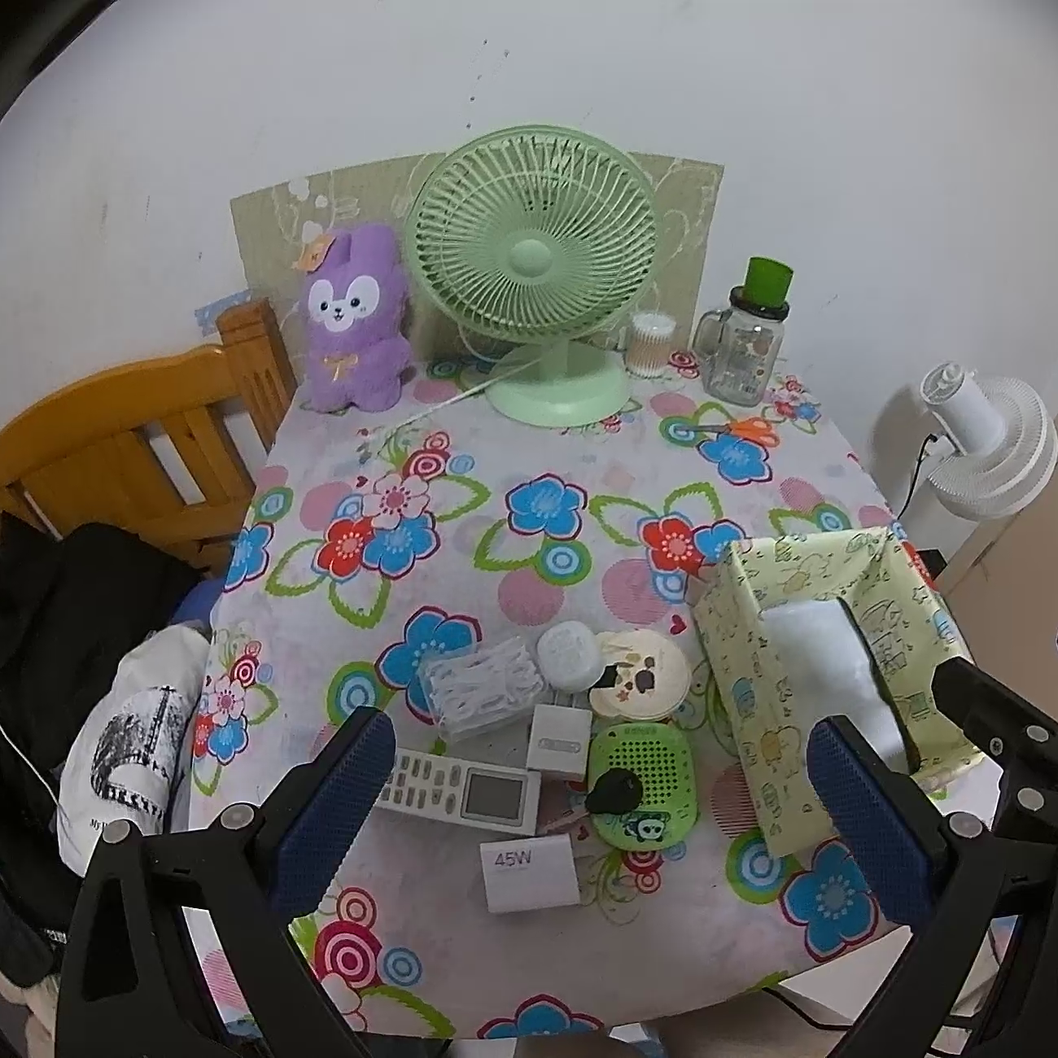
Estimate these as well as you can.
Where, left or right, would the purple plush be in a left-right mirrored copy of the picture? right
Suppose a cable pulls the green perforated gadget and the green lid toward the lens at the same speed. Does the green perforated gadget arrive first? yes
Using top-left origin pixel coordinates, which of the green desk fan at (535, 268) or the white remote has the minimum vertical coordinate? the green desk fan
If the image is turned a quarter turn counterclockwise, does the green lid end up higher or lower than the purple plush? higher
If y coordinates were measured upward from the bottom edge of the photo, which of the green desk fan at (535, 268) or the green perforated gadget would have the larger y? the green desk fan
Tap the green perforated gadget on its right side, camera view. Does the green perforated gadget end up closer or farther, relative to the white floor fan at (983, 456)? farther
